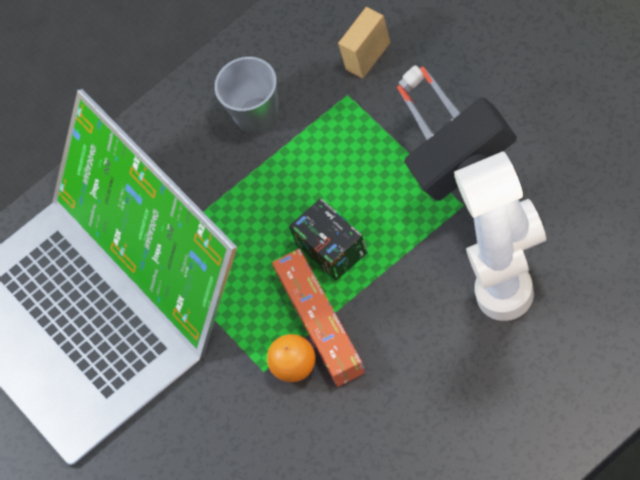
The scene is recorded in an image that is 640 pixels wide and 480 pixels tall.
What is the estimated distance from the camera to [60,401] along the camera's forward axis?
329.7cm

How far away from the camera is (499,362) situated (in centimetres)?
322.6

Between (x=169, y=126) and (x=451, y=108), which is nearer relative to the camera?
(x=451, y=108)

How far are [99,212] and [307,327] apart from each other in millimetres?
352

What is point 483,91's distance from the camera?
342.9cm

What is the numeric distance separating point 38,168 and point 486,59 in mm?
1190

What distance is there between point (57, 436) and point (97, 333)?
0.161 meters

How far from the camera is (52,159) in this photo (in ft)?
14.318

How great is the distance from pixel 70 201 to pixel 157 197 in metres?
0.217

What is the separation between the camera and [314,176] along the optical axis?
134.22 inches

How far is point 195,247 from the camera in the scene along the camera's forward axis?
3213 mm

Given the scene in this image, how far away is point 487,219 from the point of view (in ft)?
9.700

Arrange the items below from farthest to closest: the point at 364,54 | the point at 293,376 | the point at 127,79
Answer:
1. the point at 127,79
2. the point at 364,54
3. the point at 293,376

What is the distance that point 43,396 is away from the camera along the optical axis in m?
3.305

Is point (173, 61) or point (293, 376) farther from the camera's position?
point (173, 61)

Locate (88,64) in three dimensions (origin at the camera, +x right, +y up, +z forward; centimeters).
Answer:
(-43.4, 32.9, 444.8)

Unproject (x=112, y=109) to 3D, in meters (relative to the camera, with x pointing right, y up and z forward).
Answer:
(-0.384, 0.242, 4.393)
